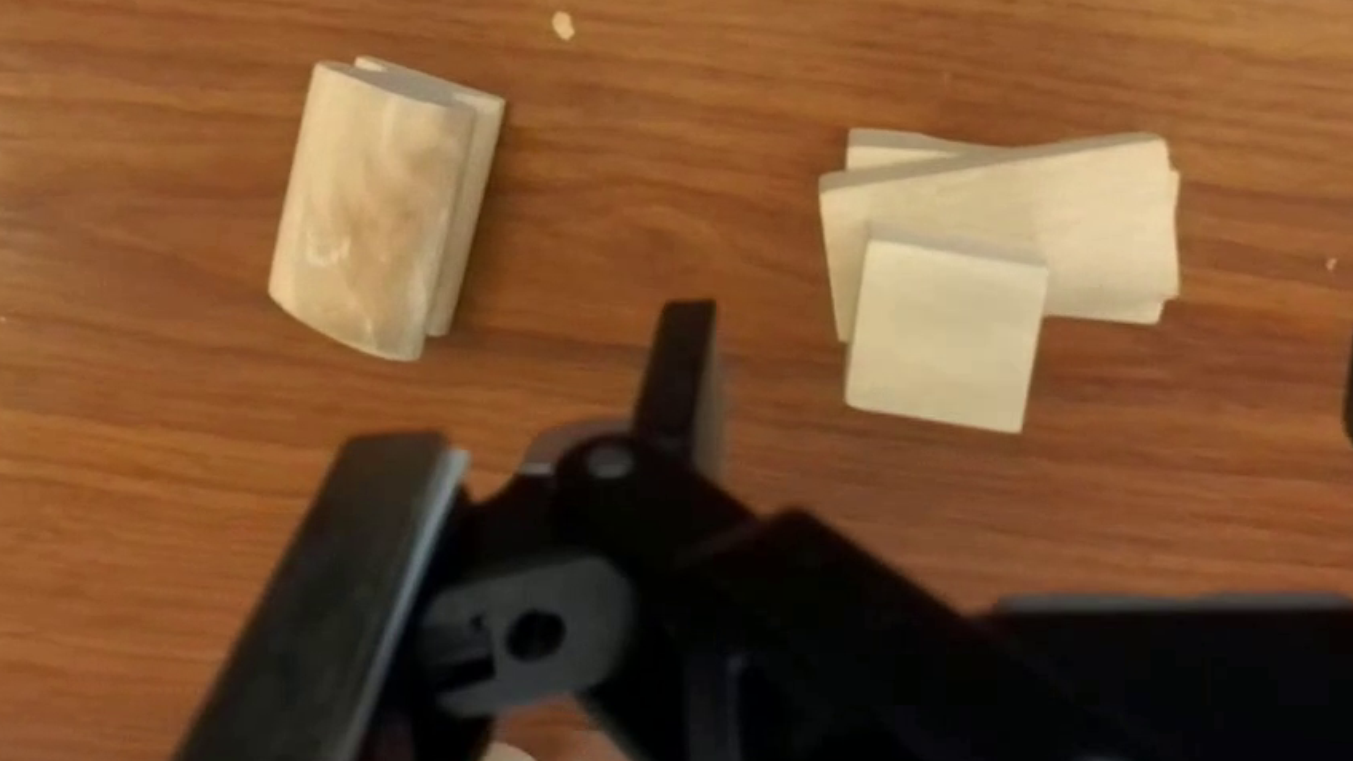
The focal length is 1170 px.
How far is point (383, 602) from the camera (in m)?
0.09
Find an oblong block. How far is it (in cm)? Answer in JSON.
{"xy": [1093, 225], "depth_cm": 22.1}
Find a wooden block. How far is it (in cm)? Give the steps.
Pixel: (946, 331)
Edge pixels: (856, 317), (1037, 345)
Size in the image = sqrt((1037 - 856)**2 + (345 - 317)**2) = 183 px
Actual size ~ 3.4 cm
Distance = focal length * actual size / size in the image = 1170 * 3.4 / 183 = 21.7 cm
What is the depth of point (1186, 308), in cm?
26.4
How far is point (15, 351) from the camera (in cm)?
25.9
